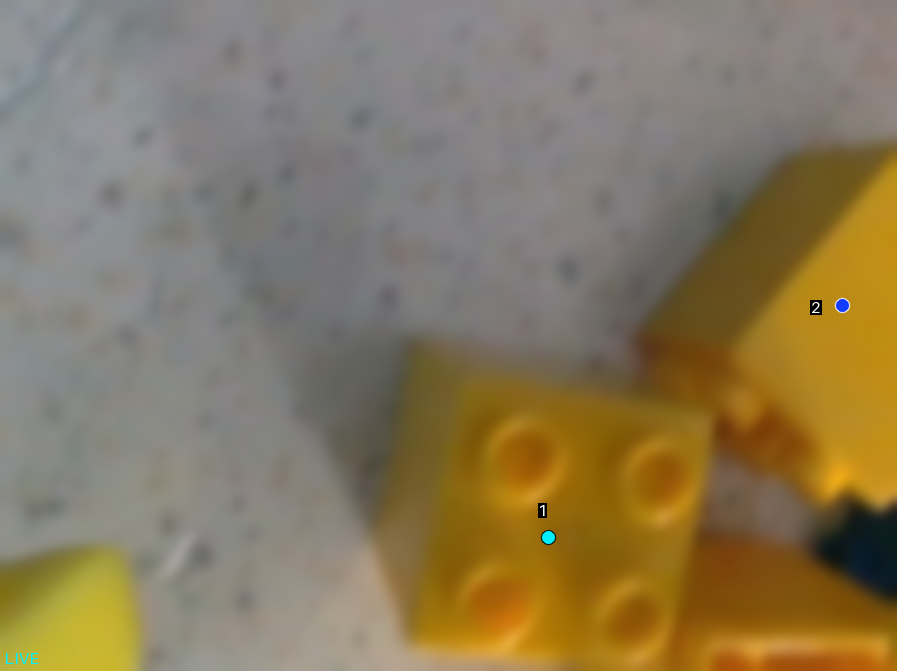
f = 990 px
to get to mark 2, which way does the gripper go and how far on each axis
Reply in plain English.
Should be 4.2 cm to the right, 0.7 cm up and 4.3 cm forward.
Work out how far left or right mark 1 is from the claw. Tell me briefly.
Roughly 0.4 cm to the right for mark 1.
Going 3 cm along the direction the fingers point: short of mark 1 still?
no
